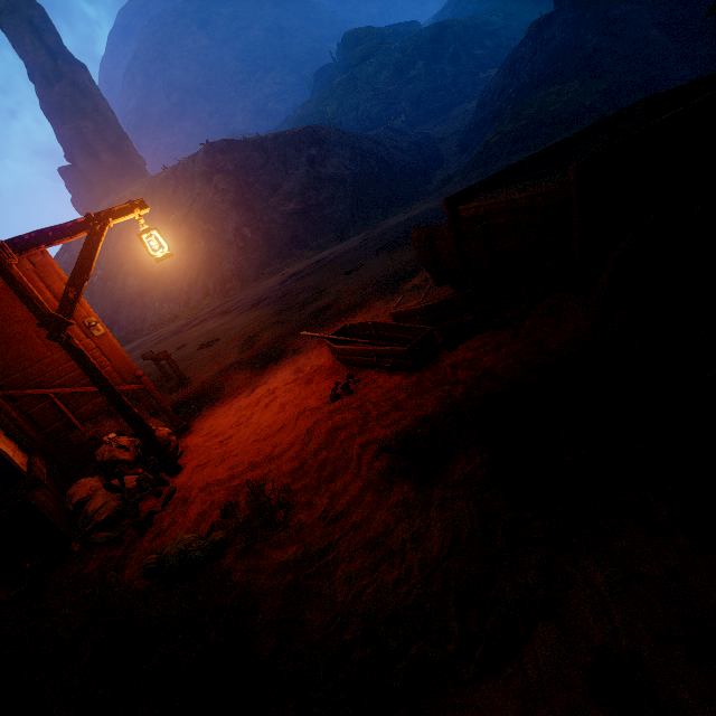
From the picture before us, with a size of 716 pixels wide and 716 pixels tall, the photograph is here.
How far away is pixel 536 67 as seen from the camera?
25.5 metres

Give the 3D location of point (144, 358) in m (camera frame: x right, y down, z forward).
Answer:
(-5.53, 0.01, 9.30)

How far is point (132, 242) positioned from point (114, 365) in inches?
1606

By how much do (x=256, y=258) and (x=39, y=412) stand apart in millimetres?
26123

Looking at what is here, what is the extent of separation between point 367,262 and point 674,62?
68.1ft

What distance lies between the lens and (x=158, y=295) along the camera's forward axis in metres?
34.1

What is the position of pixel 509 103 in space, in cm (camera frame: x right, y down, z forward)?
(1118, -1877, 2641)

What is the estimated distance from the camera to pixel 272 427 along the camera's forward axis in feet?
15.1

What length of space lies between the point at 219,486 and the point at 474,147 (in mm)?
33643

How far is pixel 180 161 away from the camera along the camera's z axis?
4041cm

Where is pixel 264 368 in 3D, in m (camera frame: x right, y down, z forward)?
(-1.82, 0.21, 6.96)

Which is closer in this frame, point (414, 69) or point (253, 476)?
point (253, 476)

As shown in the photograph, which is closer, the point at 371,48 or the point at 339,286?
the point at 339,286

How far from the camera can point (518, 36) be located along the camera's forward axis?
176 ft

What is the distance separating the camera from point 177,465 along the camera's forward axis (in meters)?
4.58

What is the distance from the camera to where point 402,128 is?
46188mm

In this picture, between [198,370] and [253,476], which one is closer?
[253,476]

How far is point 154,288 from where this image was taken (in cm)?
3456

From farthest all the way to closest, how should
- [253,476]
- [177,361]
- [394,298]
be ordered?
[177,361] > [394,298] > [253,476]

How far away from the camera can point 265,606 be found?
2.35 meters

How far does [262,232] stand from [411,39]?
48.8 metres

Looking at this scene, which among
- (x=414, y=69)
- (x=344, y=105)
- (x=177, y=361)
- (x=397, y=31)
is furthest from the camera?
(x=397, y=31)

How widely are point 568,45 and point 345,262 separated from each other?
77.4 feet
